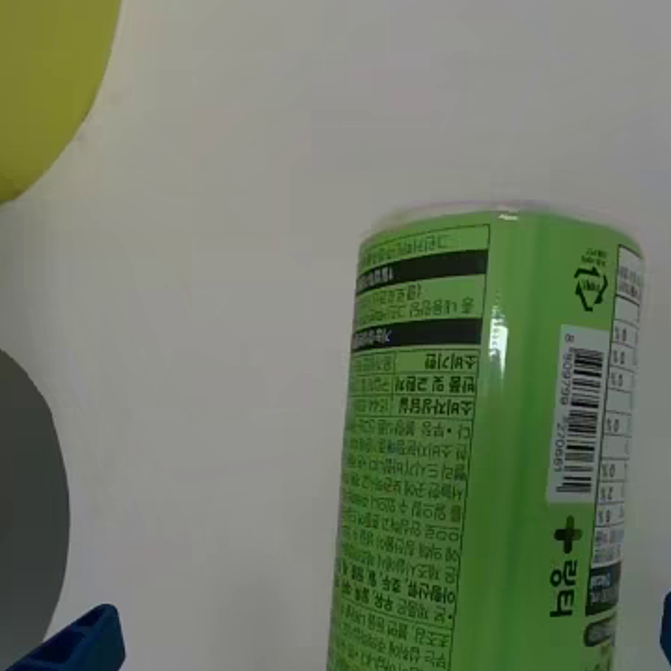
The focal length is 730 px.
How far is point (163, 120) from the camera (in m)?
0.265
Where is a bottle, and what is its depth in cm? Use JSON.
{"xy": [474, 595], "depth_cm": 13.6}
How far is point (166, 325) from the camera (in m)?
0.261
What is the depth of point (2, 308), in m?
0.308
